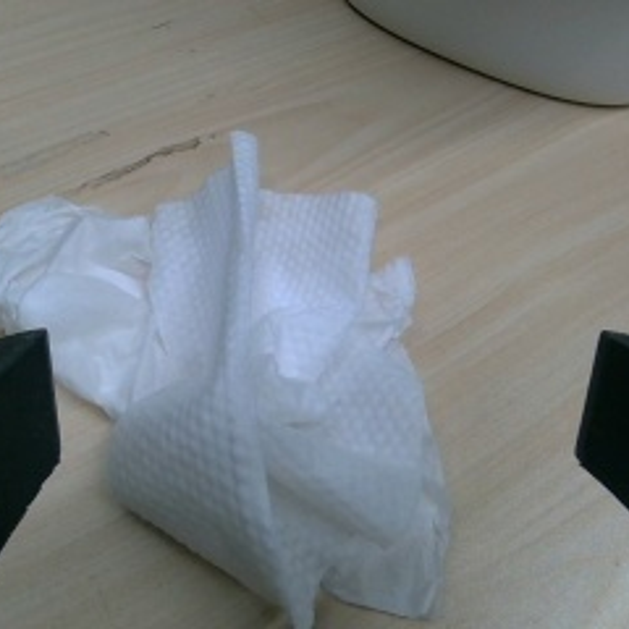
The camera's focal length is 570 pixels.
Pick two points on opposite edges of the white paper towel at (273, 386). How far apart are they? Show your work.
Actual size ≈ 13.8 cm
Endpoints: (143, 217), (434, 596)
Apparent size = √((434 - 143)² + (596 - 217)²) = 478 px
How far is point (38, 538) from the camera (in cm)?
14.8
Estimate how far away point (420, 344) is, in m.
0.18
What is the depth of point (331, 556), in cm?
13.8
